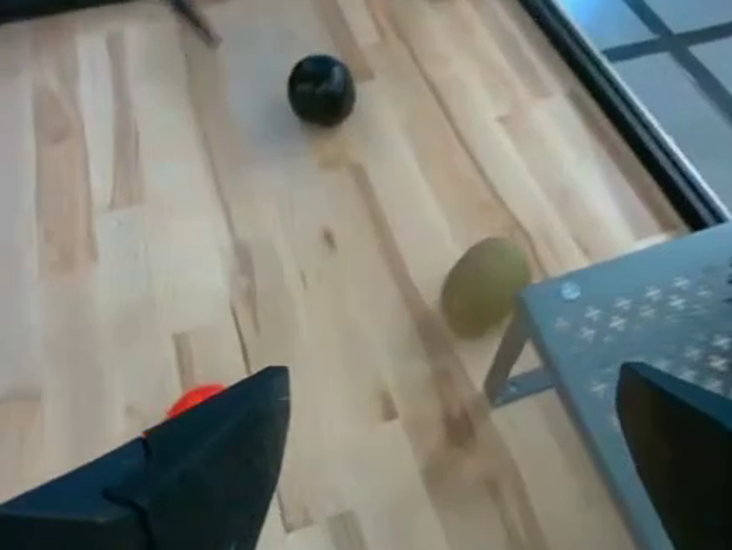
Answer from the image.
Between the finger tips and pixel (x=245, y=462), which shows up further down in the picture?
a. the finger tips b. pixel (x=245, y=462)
b.
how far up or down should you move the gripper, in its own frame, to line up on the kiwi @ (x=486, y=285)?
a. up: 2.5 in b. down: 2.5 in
b.
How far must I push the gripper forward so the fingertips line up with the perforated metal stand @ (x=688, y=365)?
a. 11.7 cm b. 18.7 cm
a.
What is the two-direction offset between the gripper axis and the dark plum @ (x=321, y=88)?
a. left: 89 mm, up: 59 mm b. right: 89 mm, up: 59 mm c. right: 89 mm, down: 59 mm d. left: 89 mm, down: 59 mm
a.
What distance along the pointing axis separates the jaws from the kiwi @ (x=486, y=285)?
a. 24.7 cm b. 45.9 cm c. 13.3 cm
a.
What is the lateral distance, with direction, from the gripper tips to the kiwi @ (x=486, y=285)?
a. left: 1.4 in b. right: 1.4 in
b.
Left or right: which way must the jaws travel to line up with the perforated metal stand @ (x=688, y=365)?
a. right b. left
a.
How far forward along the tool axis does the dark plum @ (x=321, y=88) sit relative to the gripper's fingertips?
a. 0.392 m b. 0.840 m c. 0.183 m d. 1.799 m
a.
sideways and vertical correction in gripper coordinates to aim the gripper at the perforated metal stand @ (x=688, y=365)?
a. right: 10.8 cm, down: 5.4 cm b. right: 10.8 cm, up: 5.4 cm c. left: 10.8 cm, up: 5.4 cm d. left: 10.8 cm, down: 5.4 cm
a.
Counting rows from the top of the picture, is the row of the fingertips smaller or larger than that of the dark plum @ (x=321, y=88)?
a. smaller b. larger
b.
